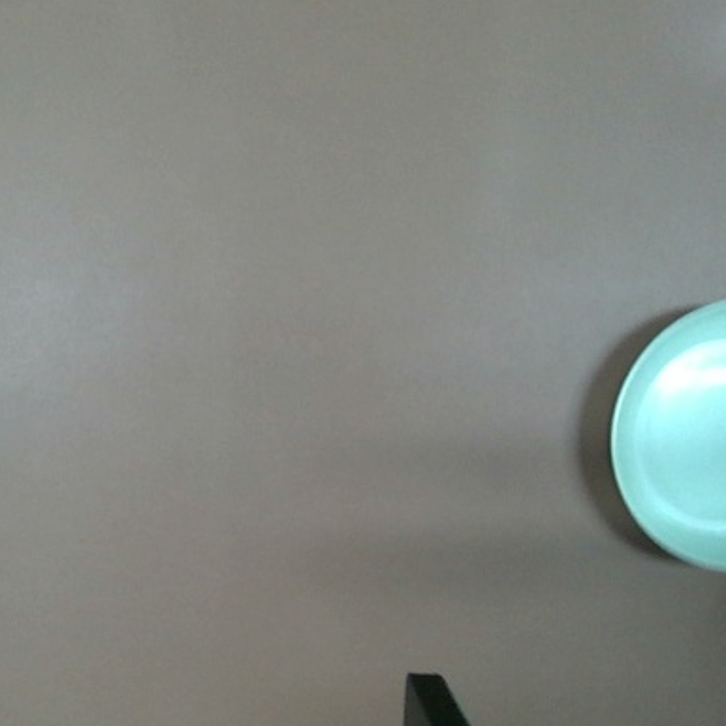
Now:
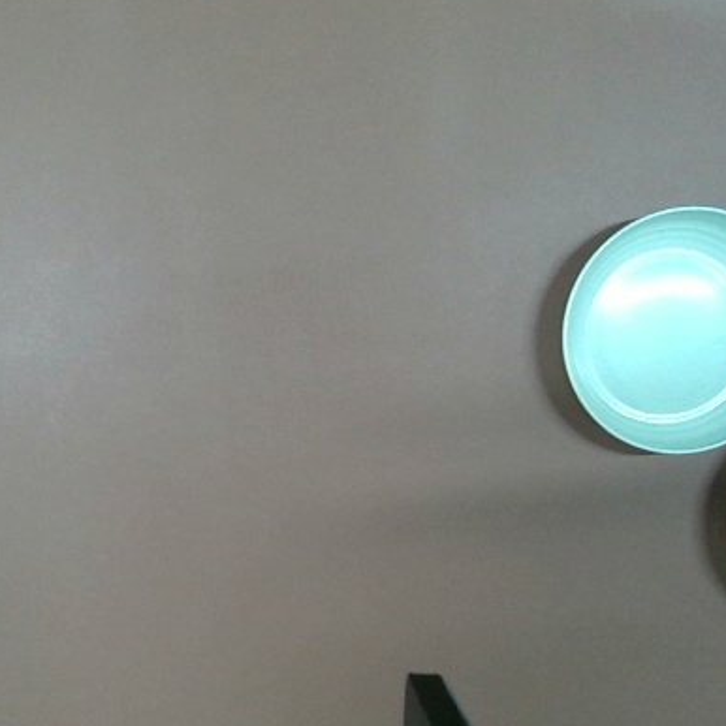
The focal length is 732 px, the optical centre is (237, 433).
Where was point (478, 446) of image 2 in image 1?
[505, 536]
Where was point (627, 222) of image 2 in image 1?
[695, 307]
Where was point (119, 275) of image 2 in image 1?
[128, 306]
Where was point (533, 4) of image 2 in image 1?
[613, 60]
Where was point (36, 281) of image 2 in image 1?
[35, 303]
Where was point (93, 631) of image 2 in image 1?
[57, 697]
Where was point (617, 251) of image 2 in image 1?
[681, 335]
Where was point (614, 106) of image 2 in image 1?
[690, 180]
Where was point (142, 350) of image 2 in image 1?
[145, 392]
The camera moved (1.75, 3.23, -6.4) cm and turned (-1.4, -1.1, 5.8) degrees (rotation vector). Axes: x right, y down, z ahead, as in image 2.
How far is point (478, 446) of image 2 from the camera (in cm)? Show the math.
In image 1: (505, 536)
Lens distortion: small
Corrected for the turn = (505, 536) rotated by (1.4, 1.1, -5.8) degrees = (528, 490)
Disparity in x = 528 - 478 = 50 px
Pixels from centre = 528 - 237 = 291 px
Depth = (focal length * move right - pixels from centre * move ahead) / disparity = (732 * 1.75 - 291 * (-6.4)) / 50 = (1281 - (-1862.4)) / 50 = 3143.4 / 50 = 62.9 cm
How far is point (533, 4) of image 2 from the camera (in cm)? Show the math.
In image 1: (613, 60)
Lens distortion: small
Corrected for the turn = (613, 60) rotated by (1.4, 1.1, -5.8) degrees = (595, -4)
Disparity in x = 595 - 533 = 62 px
Pixels from centre = 595 - 237 = 358 px
Depth = (focal length * move right - pixels from centre * move ahead) / disparity = (732 * 1.75 - 358 * (-6.4)) / 62 = (1281 - (-2291.2)) / 62 = 3572.2 / 62 = 57.6 cm
